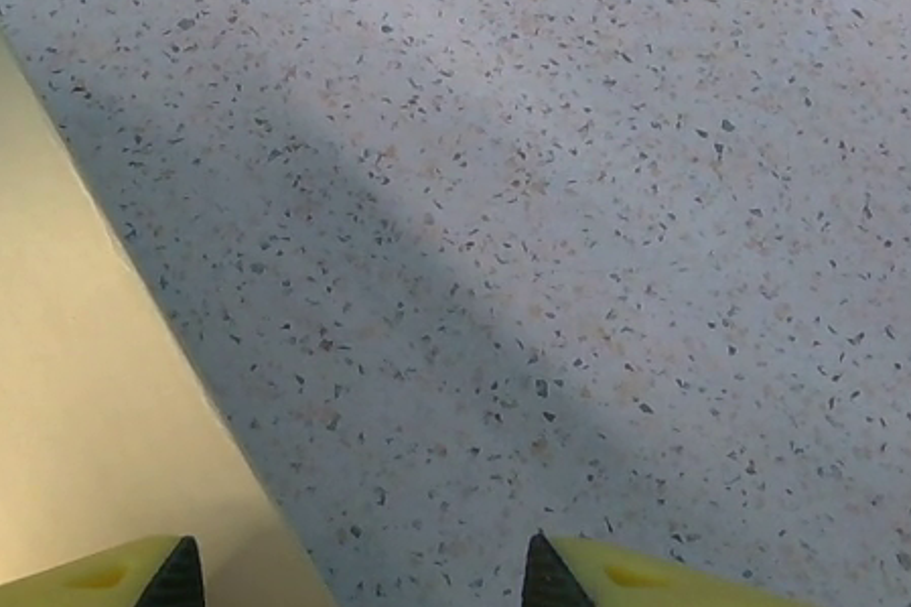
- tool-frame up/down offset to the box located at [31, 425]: up: 0.4 inches
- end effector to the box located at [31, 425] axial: 0.6 inches
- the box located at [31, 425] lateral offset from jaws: left: 1.7 inches
